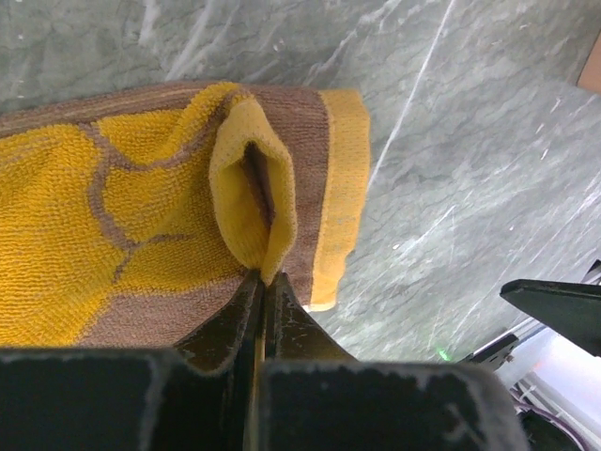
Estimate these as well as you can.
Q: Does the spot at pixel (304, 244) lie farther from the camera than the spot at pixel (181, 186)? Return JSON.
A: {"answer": true}
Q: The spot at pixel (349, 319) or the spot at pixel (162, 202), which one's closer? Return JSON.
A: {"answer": "spot at pixel (162, 202)"}
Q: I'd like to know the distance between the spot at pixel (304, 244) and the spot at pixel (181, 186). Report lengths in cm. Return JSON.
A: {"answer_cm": 5.7}
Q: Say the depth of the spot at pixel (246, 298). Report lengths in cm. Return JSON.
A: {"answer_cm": 10.8}
